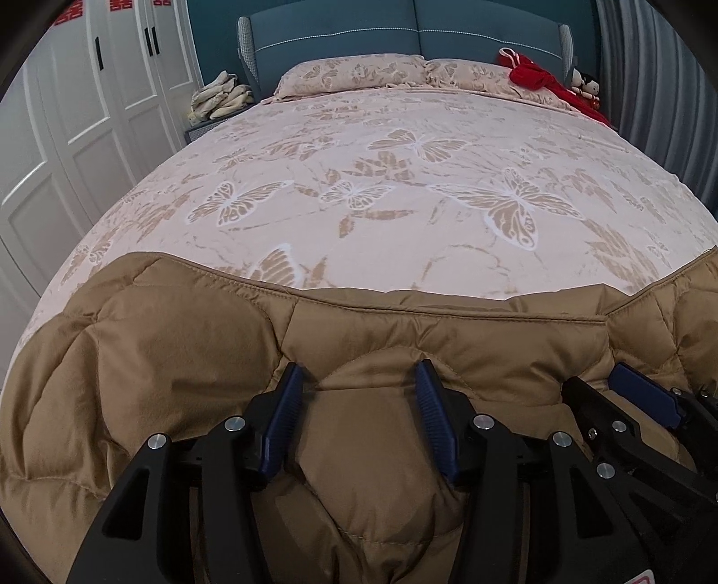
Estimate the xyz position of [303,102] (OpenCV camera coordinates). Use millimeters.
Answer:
(-205, -714, 795)

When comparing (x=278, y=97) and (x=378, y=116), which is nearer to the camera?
(x=378, y=116)

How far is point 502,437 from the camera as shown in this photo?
63mm

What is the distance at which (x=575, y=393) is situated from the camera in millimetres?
93

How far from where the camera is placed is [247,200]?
0.284 meters

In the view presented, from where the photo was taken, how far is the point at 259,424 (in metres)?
0.073

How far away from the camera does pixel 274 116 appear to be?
672mm

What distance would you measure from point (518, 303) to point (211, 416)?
0.145 meters

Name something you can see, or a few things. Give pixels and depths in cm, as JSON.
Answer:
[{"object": "bed", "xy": [404, 189], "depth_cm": 25.9}, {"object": "tan padded coat", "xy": [157, 360], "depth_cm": 7.6}]

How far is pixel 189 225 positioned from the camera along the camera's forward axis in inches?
10.58

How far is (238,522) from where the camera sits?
39mm

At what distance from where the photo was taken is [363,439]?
0.088 m

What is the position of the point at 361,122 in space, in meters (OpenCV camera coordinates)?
(0.000, -0.354, 0.469)

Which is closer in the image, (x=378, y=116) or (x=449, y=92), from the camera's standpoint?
(x=378, y=116)

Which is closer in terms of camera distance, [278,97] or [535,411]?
[535,411]

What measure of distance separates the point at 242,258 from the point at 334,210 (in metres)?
0.093

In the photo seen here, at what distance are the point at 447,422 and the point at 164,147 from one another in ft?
5.855
